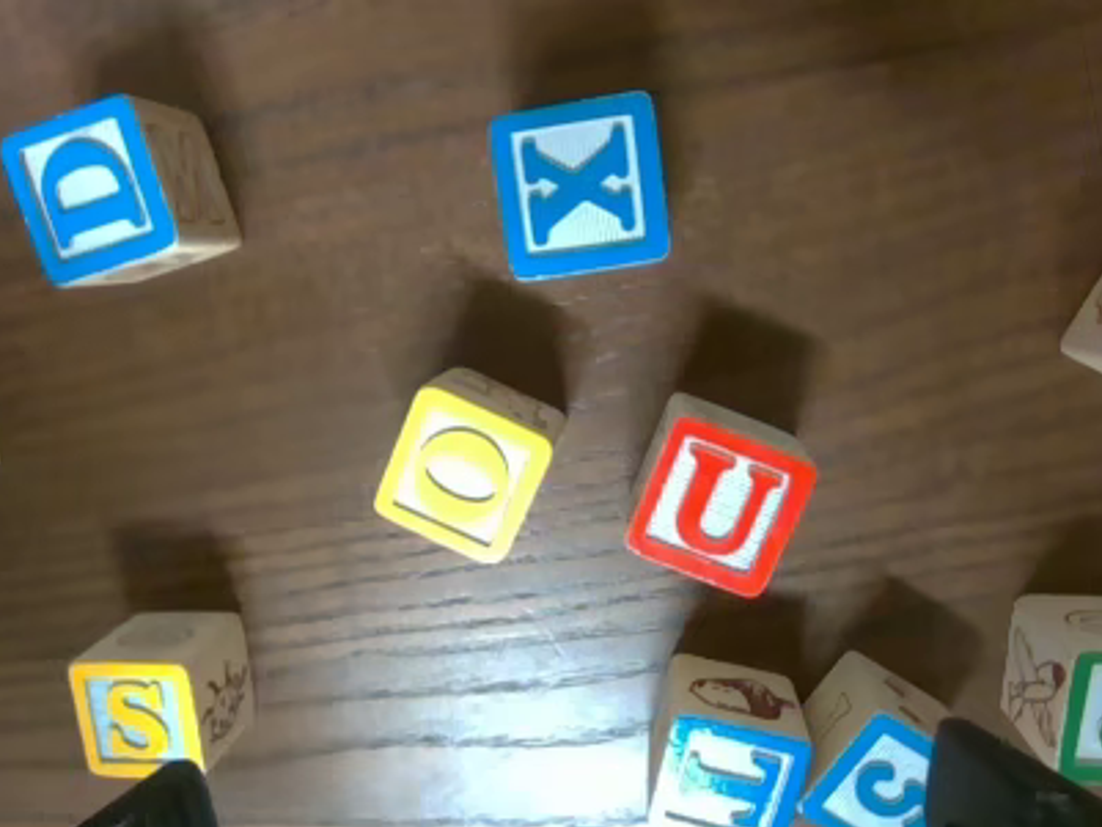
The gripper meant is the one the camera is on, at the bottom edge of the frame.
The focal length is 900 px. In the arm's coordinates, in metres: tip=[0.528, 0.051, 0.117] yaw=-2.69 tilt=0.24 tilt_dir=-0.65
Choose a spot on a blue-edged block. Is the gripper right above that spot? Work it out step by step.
Blue-edged block: at (861, 806)
Going straight down, the gripper lands at: (603, 530)
Gap right in the image ≈ 0.058 m
Gap up in the image ≈ -0.053 m
Image right, in the arm's axes = (cos(yaw), sin(yaw)) = (cos(-2.69), sin(-2.69)) = (-0.900, -0.436)
Image up, in the arm's axes = (-sin(yaw), cos(yaw)) = (0.436, -0.900)
Move = gap right × image right + gap up × image up = 0.058 × (-0.900, -0.436) + (-0.053) × (0.436, -0.900) = (-0.075, 0.022) m
Goal = tip + move = (0.528, 0.051) + (-0.075, 0.022) = (0.453, 0.073) m
Length of the move = √((-0.075)² + 0.022²) = 0.078 m
Lined up (within 0.02 m)? 0.078 ≥ 0.02, so no
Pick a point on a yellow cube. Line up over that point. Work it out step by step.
Yellow cube: at (471, 457)
Going straight down, the gripper lands at: (603, 530)
Gap right in the image ≈ -0.026 m
Gap up in the image ≈ 0.022 m
Image right, in the arm's axes = (cos(yaw), sin(yaw)) = (cos(-2.69), sin(-2.69)) = (-0.900, -0.436)
Image up, in the arm's axes = (-sin(yaw), cos(yaw)) = (0.436, -0.900)
Move = gap right × image right + gap up × image up = -0.026 × (-0.900, -0.436) + 0.022 × (0.436, -0.900) = (0.033, -0.008) m
Goal = tip + move = (0.528, 0.051) + (0.033, -0.008) = (0.561, 0.043) m
Length of the move = √(0.033² + (-0.008)²) = 0.034 m
Already lined up (within 0.02 m)? 0.034 ≥ 0.02, so no
